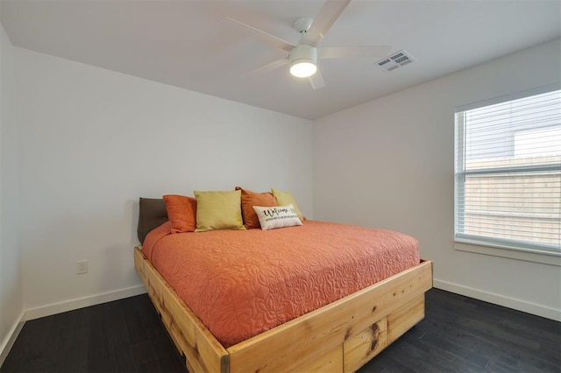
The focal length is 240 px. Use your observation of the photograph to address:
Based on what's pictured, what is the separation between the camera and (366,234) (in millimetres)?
1965

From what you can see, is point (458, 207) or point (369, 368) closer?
point (369, 368)

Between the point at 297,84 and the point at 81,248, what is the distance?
277 cm

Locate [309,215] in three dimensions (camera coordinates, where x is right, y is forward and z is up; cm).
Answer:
(51, 418, -51)

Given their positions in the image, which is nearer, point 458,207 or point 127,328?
point 127,328

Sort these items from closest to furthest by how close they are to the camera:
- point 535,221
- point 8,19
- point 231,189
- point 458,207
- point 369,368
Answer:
point 369,368 < point 8,19 < point 535,221 < point 458,207 < point 231,189

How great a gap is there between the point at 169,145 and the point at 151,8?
4.61 ft

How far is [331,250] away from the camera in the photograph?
1472mm

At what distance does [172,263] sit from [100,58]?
2026 mm

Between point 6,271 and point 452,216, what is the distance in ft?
12.8

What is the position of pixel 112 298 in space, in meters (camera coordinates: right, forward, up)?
(-1.64, 2.34, -1.09)

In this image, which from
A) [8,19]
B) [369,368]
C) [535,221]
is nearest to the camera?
[369,368]

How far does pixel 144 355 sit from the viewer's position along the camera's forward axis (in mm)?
1551

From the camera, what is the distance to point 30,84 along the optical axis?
6.78 feet

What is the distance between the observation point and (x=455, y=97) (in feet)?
8.38

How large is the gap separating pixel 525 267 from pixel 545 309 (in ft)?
1.11

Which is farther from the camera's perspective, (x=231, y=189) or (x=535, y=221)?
(x=231, y=189)

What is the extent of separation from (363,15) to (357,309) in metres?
1.93

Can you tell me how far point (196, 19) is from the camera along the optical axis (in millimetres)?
1718

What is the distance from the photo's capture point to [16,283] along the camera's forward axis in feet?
6.09

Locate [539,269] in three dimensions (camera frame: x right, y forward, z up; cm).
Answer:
(224, 207, -72)

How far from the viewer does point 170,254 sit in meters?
1.65

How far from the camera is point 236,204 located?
8.03ft
